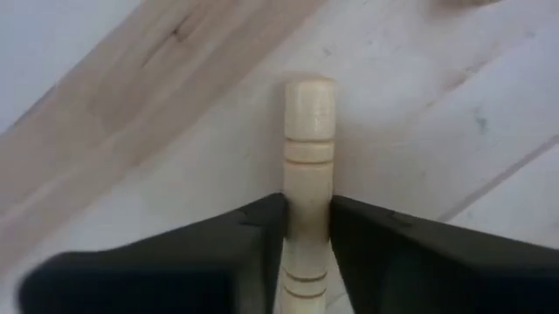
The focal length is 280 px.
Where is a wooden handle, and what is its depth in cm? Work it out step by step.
Location: (311, 97)
Opposite edges: (286, 195), (331, 196)
Apparent size = √((331 - 286)² + (196 - 195)²) = 45 px
Real size ≈ 1.5 cm
Distance = focal length · real size / apparent size = 280 · 1.5 / 45 = 9.3 cm
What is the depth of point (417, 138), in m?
0.10
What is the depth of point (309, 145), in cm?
8.9
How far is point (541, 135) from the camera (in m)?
0.10
